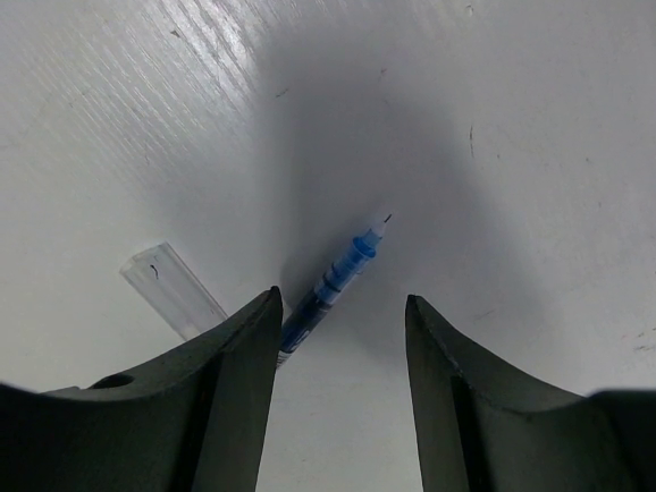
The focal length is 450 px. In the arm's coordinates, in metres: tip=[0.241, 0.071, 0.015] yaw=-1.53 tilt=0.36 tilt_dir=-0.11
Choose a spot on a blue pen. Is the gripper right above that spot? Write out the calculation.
Blue pen: pixel (346, 269)
Going straight down, the gripper lands at: (343, 292)
Gap right in the picture ≈ 0.001 m
Gap up in the picture ≈ 0.010 m
Picture right, in the arm's axes = (cos(yaw), sin(yaw)) = (cos(-1.53), sin(-1.53)) = (0.041, -0.999)
Picture up, in the arm's axes = (-sin(yaw), cos(yaw)) = (0.999, 0.041)
Move = gap right · picture right + gap up · picture up = 0.001 · (0.041, -0.999) + 0.010 · (0.999, 0.041) = (0.010, -0.001) m
New position = tip + move = (0.241, 0.071) + (0.010, -0.001) = (0.251, 0.070) m
Distance to move = √(0.010² + (-0.001)²) = 0.010 m
Lined up (within 0.02 m)? 0.010 < 0.02, so yes
